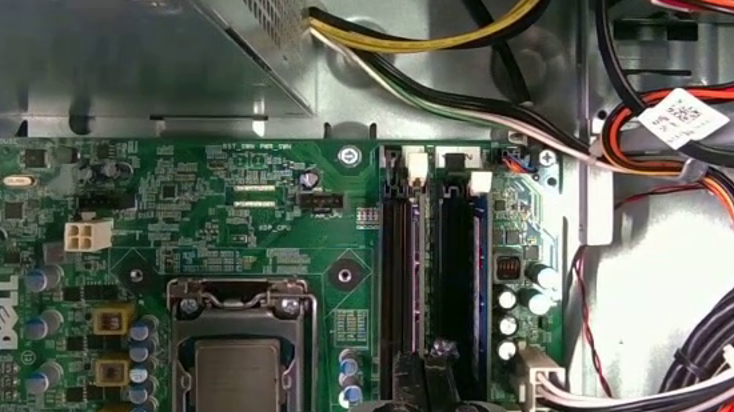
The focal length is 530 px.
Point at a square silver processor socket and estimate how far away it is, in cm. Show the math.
Position in the image: (238, 370)
Opposite edges: (194, 386), (279, 386)
Span in the image = 279 - 194 = 85 px
Real span: about 3.0 cm
Depth = focal length * real span / span in the image = 530 * 3.0 / 85 = 18.7 cm
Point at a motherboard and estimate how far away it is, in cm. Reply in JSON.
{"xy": [172, 295], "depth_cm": 18.7}
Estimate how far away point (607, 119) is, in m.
0.171
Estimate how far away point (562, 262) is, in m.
0.205
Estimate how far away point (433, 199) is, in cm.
18.9
